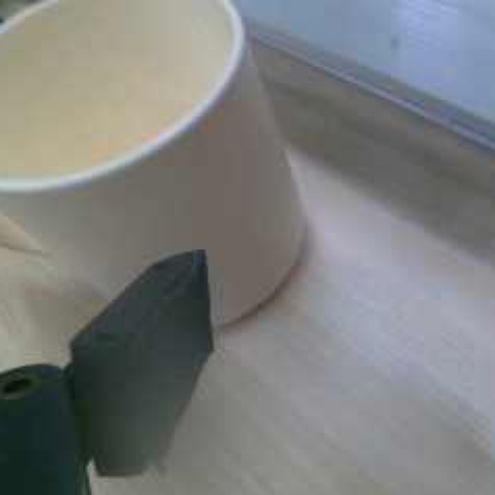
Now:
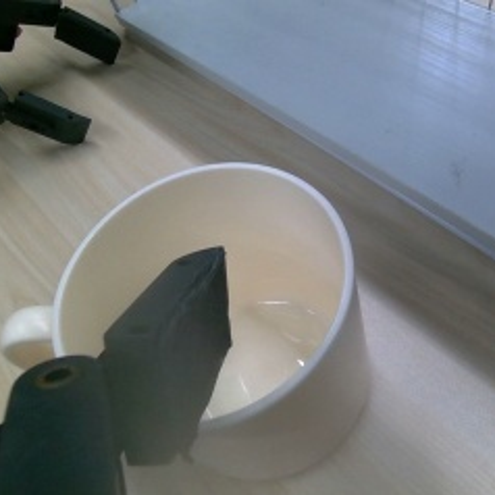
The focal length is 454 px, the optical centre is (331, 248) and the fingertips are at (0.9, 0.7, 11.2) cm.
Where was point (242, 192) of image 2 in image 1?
[147, 15]
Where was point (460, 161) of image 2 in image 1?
[399, 32]
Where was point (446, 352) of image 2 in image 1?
[385, 209]
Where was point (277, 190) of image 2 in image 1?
[185, 2]
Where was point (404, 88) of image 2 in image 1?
out of view
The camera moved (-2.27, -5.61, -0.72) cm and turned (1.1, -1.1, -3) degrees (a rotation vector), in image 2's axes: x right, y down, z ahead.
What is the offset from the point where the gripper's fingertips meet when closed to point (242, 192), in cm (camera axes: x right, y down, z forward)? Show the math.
Match in image 1: (147, 15)
Lens distortion: small
Corrected for the turn = (147, 15) rotated by (-1.1, 1.1, 3) degrees = (171, 19)
Shift in y = 19 − 192 = -173 px
Pixels from centre = 19 − 248 = -229 px
Depth = (focal length × move down − pixels from centre × move ahead) / shift = (454 × (-5.61) − (-229) × (-0.72)) / (-173) = (-2546.94 − 164.88) / (-173) = -2711.82 / (-173) = 15.7 cm
Right of the camera = (x − centre x) × depth / focal length = (242 − 331) × 15.7 / 454 = -3.1 cm
Down from the camera = (y − centre y) × depth / focal length = (192 − 248) × 15.7 / 454 = -1.9 cm
From the fingertips = (right, down, depth) − fingertips = (-3.1, -1.9, 15.7) − (0.9, 0.7, 11.2) = (-4.0, -2.6, 4.5) cm
Would the fingertips close on that exact spot? no
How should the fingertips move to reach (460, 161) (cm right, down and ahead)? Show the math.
Match in image 1: (399, 32)
Lens distortion: small
Corrected for the turn = (399, 32) rotated by (-1.1, 1.1, 3) degrees = (418, 46)
Shift in y = 46 − 161 = -115 px
Pixels from centre = 46 − 248 = -202 px
Depth = (focal length × move down − pixels from centre × move ahead) / shift = (454 × (-5.61) − (-202) × (-0.72)) / (-115) = (-2546.94 − 145.44) / (-115) = -2692.38 / (-115) = 23.4 cm
Right of the camera = (x − centre x) × depth / focal length = (460 − 331) × 23.4 / 454 = 6.6 cm
Down from the camera = (y − centre y) × depth / focal length = (161 − 248) × 23.4 / 454 = -4.5 cm
From the fingertips = (right, down, depth) − fingertips = (6.6, -4.5, 23.4) − (0.9, 0.7, 11.2) = (5.7, -5.2, 12.2) cm
Would the fingertips close on that exact spot? no
